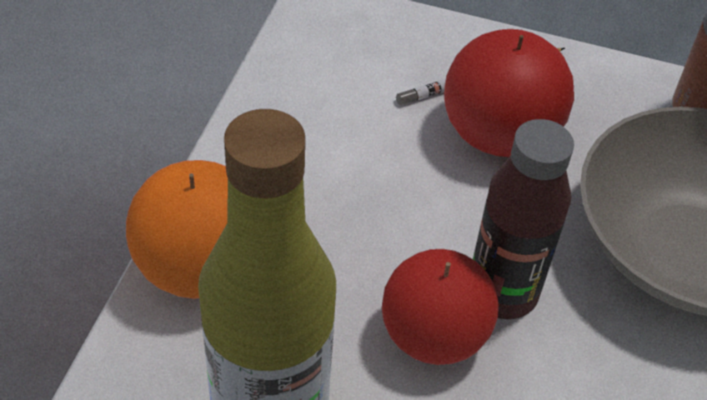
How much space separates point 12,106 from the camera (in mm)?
1640

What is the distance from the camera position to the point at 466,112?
66.3cm

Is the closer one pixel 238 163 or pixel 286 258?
pixel 238 163

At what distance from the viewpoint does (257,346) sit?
44.4 cm

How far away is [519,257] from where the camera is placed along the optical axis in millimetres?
575

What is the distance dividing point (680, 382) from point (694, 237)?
0.11m

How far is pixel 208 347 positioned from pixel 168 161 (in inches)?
44.87

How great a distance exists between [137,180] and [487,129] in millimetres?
984

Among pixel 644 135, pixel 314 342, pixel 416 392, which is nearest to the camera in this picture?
pixel 314 342

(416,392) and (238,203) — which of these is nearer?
(238,203)

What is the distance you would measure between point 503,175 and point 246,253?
0.600ft

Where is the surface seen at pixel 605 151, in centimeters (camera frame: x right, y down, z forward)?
(15.7, -3.0, 66.1)

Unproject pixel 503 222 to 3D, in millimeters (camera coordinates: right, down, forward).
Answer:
(79, 12, 560)

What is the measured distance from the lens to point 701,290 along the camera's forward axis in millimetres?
636

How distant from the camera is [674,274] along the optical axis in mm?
643

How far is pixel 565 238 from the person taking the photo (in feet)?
2.17

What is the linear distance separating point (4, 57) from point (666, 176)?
4.247 ft

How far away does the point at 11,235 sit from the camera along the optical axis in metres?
1.48

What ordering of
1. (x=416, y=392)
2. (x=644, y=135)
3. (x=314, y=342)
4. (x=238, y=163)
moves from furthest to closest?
(x=644, y=135) → (x=416, y=392) → (x=314, y=342) → (x=238, y=163)

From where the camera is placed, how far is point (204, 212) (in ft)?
1.87

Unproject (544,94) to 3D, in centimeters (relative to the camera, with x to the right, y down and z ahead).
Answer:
(11.7, -6.5, 65.0)

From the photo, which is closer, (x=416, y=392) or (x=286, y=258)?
(x=286, y=258)

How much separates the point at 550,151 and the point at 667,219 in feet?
0.58
